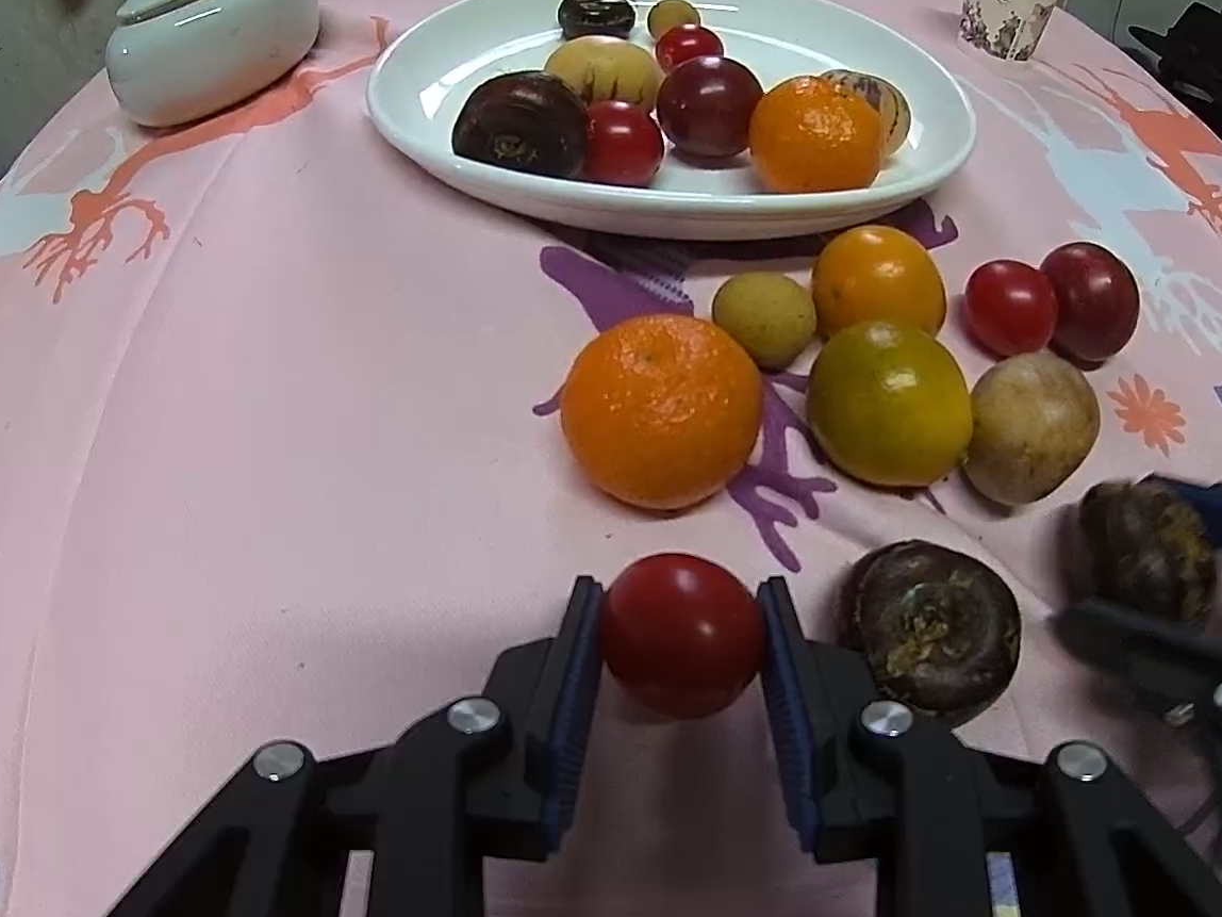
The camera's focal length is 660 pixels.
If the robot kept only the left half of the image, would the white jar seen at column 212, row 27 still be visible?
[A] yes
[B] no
A

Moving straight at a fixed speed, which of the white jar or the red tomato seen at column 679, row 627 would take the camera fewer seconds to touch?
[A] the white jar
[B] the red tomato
B

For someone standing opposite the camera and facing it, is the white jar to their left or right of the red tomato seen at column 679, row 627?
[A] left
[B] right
B

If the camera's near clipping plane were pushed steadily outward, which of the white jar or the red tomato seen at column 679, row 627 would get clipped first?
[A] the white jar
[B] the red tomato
B

